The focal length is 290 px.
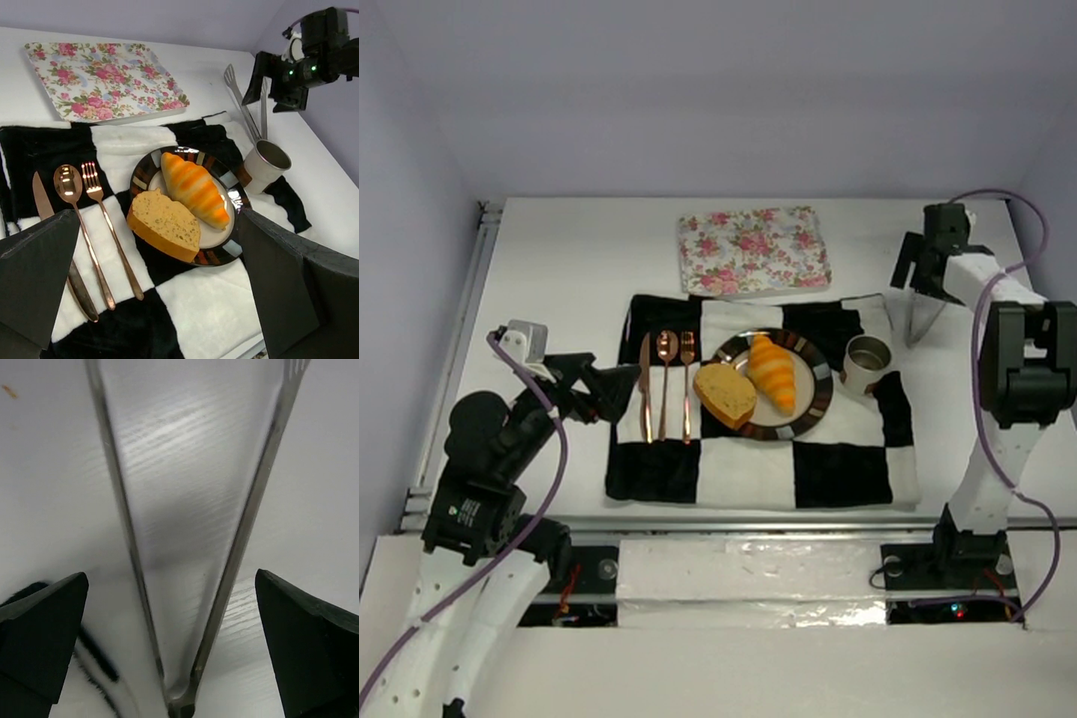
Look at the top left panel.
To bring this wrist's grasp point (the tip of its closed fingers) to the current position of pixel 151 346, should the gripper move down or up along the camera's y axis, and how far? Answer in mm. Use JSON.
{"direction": "down", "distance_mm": 181}

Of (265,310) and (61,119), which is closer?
(265,310)

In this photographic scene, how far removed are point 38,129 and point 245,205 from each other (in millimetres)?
366

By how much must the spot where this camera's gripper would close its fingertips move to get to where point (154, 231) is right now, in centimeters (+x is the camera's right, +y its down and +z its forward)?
(-2.1, 5.0, 23.3)

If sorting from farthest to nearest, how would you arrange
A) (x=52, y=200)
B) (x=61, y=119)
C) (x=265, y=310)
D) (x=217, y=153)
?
(x=217, y=153), (x=61, y=119), (x=52, y=200), (x=265, y=310)

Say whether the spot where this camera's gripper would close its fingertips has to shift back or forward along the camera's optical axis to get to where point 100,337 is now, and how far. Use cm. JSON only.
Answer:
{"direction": "forward", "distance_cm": 18.0}

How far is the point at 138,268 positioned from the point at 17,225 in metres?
0.165

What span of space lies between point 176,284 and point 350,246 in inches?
17.24

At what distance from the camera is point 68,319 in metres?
0.322

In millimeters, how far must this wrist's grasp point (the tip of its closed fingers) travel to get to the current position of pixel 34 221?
278

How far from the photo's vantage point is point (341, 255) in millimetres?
88

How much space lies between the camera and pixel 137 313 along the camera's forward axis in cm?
36.1

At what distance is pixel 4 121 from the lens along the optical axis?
0.443 m

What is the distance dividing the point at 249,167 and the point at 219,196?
10.9 cm

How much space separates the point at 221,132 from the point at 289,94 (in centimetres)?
16.0

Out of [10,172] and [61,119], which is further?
[61,119]

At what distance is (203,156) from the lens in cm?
54.6

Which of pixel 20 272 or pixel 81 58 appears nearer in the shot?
pixel 20 272

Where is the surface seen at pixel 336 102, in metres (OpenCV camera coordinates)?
(0.431, -0.210, 0.815)

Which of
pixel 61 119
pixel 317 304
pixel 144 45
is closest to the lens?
pixel 317 304

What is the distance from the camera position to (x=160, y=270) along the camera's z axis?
0.408 meters

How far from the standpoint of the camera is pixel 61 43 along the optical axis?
597 millimetres

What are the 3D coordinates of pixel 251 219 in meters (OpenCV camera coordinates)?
(0.031, 0.018, 0.129)

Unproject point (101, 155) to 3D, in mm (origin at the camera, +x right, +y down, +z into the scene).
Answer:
(-127, -39, 471)

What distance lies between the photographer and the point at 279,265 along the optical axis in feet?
0.317

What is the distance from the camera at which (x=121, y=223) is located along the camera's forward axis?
42.0cm

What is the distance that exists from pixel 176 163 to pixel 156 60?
13.81 inches
